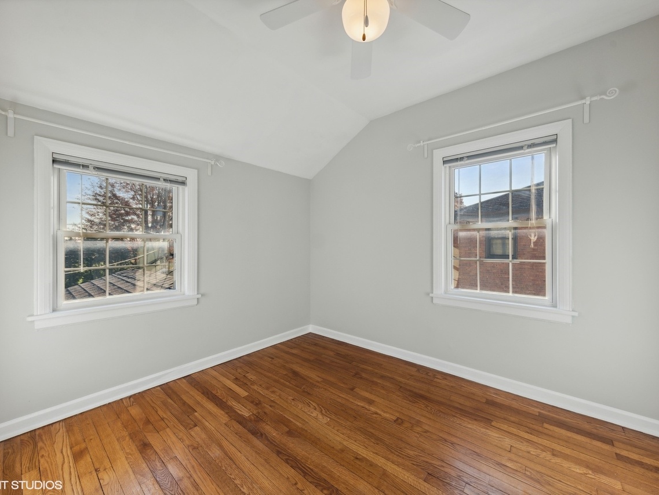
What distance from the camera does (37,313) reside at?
2033 mm

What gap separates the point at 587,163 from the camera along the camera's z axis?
1.98 m

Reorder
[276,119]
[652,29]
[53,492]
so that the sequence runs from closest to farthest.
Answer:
[53,492], [652,29], [276,119]

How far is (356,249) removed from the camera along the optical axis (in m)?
3.44

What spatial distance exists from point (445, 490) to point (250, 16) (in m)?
3.06

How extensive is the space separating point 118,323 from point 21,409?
719 millimetres

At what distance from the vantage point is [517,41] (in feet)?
6.59

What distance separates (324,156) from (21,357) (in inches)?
129

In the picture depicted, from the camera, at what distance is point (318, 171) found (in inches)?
151

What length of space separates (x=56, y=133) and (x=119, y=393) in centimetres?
207

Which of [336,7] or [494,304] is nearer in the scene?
[336,7]

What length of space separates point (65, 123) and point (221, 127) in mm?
1118

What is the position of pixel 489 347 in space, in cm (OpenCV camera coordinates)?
(143, 90, 244)

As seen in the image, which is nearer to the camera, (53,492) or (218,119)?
(53,492)

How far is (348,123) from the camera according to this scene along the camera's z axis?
3244 mm

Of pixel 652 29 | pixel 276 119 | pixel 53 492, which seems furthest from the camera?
pixel 276 119

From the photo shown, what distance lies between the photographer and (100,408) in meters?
2.22

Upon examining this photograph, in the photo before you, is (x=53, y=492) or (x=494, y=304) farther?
(x=494, y=304)

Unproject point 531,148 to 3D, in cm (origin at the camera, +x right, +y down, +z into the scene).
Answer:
(166, -81, 223)

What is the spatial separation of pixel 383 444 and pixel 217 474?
987 millimetres

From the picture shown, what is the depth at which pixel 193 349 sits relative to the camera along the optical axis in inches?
112

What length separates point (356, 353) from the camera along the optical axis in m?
3.21

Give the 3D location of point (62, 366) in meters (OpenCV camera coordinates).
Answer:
(-1.98, 0.88, 2.13)
